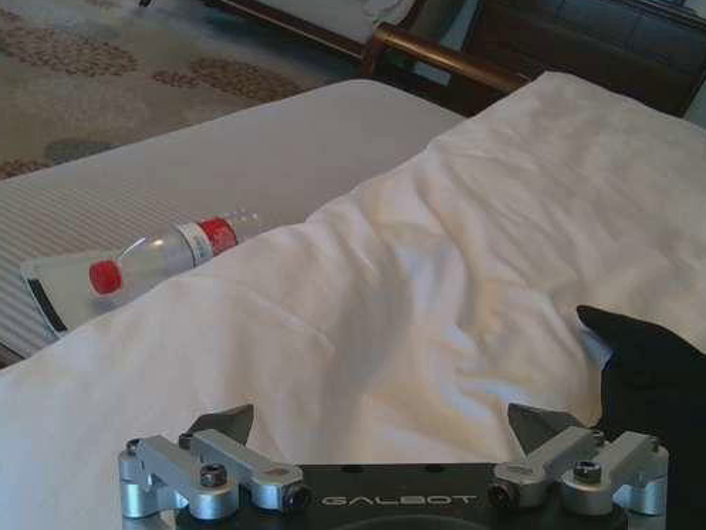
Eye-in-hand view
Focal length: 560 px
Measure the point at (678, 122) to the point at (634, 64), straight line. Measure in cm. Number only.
152.6
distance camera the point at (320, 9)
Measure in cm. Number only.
286.1
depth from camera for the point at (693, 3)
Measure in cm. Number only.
282.2
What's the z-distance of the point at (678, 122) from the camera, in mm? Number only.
1321
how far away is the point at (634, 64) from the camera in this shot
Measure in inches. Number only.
103.2
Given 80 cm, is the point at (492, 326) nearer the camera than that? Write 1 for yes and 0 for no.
1
